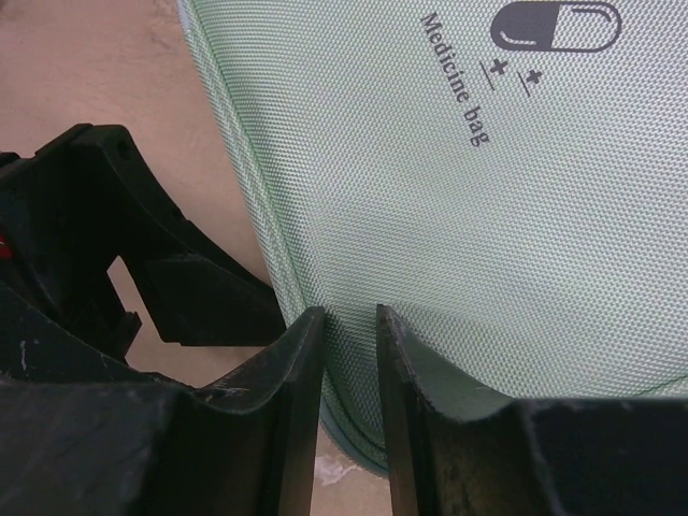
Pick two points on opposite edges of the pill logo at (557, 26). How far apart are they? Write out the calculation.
Real span ≈ 4.0 cm
Edges: (491, 26), (620, 26)
Span in pixels = 620 - 491 = 129 px
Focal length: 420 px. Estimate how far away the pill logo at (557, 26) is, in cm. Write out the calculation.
Depth = focal length · real span / span in pixels = 420 · 4.0 / 129 = 13.0 cm
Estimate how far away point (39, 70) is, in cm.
30.3
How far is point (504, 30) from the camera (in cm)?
14.4
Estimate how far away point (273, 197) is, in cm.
16.3
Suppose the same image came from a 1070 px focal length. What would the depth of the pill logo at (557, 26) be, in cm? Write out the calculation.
Depth = focal length · real span / span in pixels = 1070 · 4.0 / 129 = 33.2 cm
